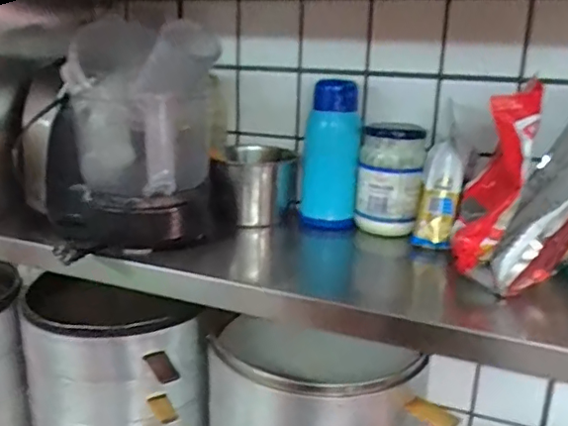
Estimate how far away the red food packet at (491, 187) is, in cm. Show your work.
Edges: (531, 78), (475, 267)
Actual size ≈ 21.9 cm
Apparent size = √((531 − 475)² + (267 − 78)²) = 197 px
Focal length ≈ 550 px
Depth = focal length × actual size ÷ apparent size = 550 × 21.9 ÷ 197 = 61.1 cm
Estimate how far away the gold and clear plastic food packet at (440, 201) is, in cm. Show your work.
Edges: (451, 140), (427, 248)
Actual size ≈ 13.7 cm
Apparent size = √((451 − 427)² + (248 − 140)²) = 111 px
Depth = focal length × actual size ÷ apparent size = 550 × 13.7 ÷ 111 = 67.9 cm
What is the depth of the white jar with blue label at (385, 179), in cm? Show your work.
Edges: (396, 122), (383, 236)
Actual size ≈ 15.5 cm
Apparent size = √((396 − 383)² + (236 − 122)²) = 115 px
Depth = focal length × actual size ÷ apparent size = 550 × 15.5 ÷ 115 = 74.1 cm
